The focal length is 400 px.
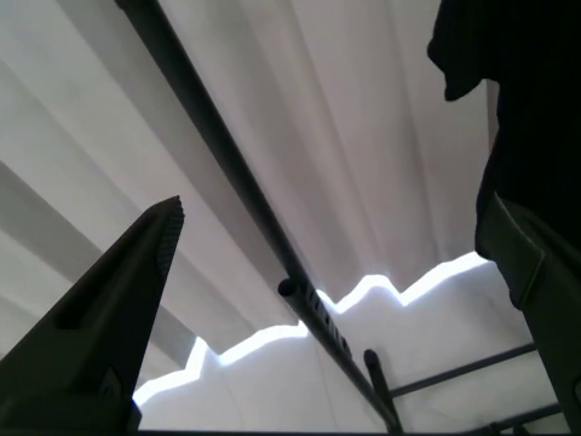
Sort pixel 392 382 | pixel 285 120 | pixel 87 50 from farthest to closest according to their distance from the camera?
pixel 392 382 → pixel 285 120 → pixel 87 50

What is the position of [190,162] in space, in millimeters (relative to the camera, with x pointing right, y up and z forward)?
(-197, 108, 790)

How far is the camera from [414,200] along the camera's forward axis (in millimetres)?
989

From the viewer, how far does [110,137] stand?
0.710 metres

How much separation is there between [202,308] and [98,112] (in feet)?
1.958

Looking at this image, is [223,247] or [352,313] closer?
[223,247]

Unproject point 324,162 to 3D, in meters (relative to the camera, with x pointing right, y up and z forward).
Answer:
(0.077, 0.121, 0.881)

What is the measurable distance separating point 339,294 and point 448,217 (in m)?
0.389

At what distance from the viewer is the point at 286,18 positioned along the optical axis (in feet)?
2.121

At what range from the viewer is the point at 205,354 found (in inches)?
48.54

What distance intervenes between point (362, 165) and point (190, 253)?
45.0cm

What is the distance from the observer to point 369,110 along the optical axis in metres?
0.798

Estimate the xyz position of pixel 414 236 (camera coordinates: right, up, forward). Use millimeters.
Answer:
(339, -52, 1073)

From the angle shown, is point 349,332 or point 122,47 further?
point 349,332

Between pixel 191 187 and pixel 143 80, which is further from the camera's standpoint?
pixel 191 187

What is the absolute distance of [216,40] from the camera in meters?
0.652

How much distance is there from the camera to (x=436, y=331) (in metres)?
1.074

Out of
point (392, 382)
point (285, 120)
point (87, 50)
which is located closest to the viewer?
point (87, 50)

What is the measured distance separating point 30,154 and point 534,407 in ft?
3.882

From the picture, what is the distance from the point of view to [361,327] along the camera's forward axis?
1.144 metres

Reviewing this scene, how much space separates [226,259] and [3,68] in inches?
22.41

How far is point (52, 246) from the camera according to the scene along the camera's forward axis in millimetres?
850

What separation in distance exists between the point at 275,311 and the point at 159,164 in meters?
0.579
